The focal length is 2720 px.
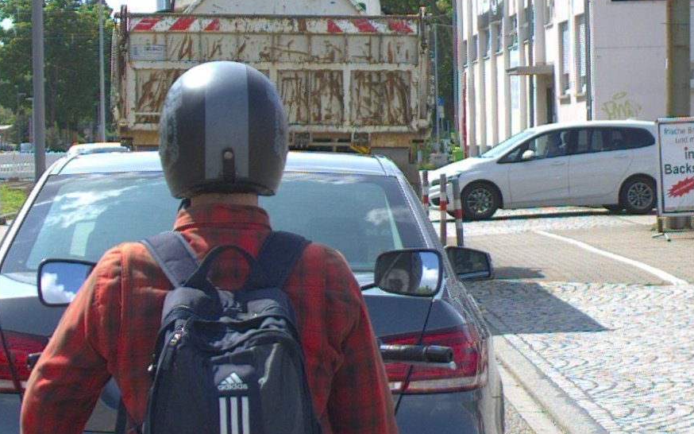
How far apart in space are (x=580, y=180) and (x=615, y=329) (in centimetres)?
2586

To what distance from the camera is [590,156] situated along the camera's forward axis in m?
46.4

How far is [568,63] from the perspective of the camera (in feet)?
195

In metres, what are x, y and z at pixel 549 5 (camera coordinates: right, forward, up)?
(4.74, 63.73, 4.93)

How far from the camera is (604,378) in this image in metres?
16.6

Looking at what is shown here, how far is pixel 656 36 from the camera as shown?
49577 mm

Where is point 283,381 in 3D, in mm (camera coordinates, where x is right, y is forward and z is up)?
(-108, 4593, -276)

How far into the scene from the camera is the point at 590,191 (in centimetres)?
4637

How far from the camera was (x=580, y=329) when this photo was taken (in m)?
20.7

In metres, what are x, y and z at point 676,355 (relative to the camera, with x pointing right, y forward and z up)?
(2.18, 18.06, -0.91)

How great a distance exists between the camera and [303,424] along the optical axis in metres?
4.62

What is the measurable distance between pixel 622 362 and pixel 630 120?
29.4 meters

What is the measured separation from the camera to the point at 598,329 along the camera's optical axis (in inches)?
812

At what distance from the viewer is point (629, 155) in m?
46.5

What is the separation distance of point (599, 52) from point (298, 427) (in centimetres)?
4856
